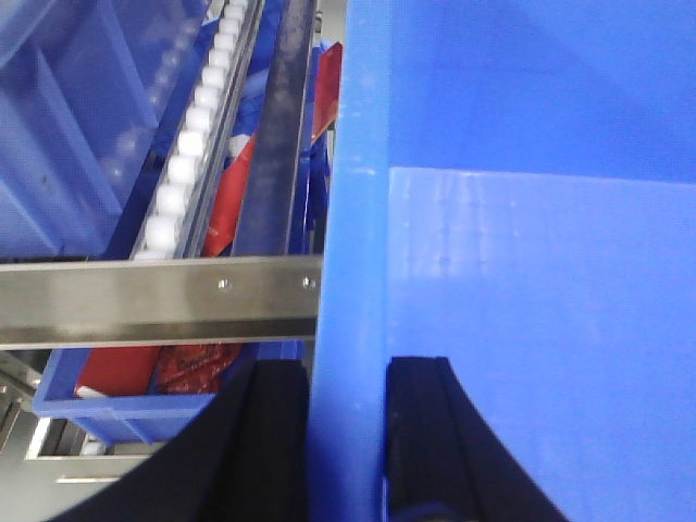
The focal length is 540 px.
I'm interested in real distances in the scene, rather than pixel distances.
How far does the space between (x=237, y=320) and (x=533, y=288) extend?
0.200 metres

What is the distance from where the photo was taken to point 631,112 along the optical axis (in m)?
0.278

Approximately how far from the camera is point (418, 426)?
0.287 ft

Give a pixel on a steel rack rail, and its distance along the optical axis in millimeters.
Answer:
(153, 299), 376 millimeters

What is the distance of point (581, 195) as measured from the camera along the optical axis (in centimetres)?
32.1

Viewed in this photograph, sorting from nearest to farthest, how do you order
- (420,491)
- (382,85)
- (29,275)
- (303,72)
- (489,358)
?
1. (420,491)
2. (382,85)
3. (489,358)
4. (29,275)
5. (303,72)

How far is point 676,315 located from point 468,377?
0.400ft

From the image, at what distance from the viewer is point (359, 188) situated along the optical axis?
15.1 centimetres

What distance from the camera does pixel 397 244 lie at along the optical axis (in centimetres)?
30.8

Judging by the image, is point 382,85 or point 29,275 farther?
point 29,275

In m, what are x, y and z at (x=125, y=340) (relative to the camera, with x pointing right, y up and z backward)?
(-0.153, -0.074, -0.395)

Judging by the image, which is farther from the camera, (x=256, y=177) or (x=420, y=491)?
(x=256, y=177)

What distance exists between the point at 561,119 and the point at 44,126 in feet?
0.960

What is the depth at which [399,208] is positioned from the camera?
0.319 m

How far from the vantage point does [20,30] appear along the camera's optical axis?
0.266m

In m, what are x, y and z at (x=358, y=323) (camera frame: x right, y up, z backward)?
(0.005, -0.019, -0.119)

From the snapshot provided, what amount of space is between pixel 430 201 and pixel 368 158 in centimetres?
17.0

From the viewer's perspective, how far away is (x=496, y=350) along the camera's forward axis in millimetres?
282
